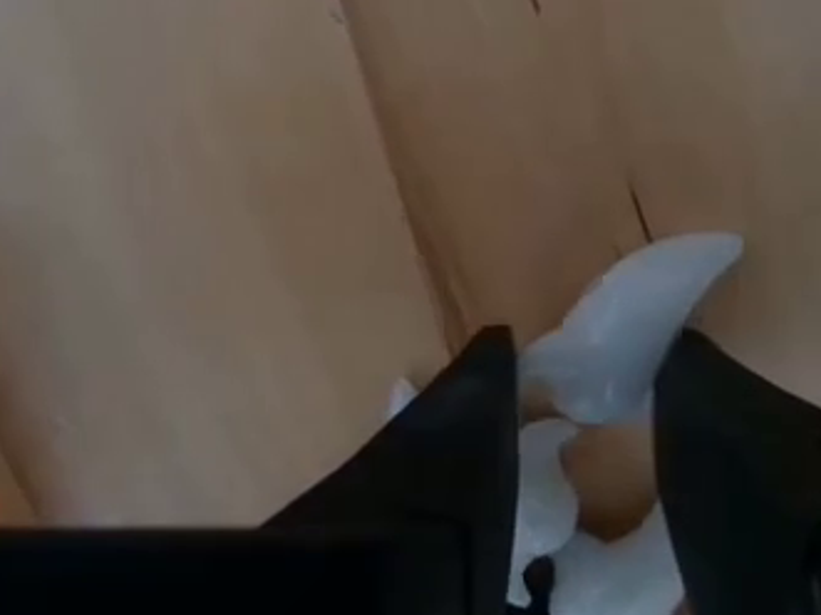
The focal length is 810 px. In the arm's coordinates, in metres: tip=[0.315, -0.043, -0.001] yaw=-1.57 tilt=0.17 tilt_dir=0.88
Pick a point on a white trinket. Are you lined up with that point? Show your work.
White trinket: pixel (626, 316)
Spot straight below the gripper: (603, 373)
Gap right in the image: about 0.003 m
Gap up in the image: about 0.008 m
Image right, in the arm's axes = (cos(yaw), sin(yaw)) = (cos(-1.57), sin(-1.57)) = (0.001, -1.000)
Image up, in the arm's axes = (-sin(yaw), cos(yaw)) = (1.000, 0.001)
Move = gap right * image right + gap up * image up = 0.003 * (0.001, -1.000) + 0.008 * (1.000, 0.001) = (0.008, -0.003) m
New position = tip + move = (0.315, -0.043) + (0.008, -0.003) = (0.323, -0.046) m
Distance to move = sqrt(0.008^2 + (-0.003)^2) = 0.009 m
Lined up (within 0.02 m)? 0.009 < 0.02, so yes
